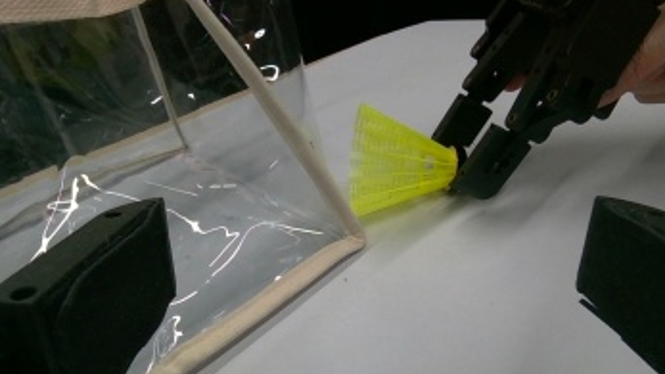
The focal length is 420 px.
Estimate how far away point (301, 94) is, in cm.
46.2
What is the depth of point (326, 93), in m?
0.466
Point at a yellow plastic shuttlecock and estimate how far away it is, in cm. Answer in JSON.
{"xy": [401, 163], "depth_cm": 23.0}
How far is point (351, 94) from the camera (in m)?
0.444
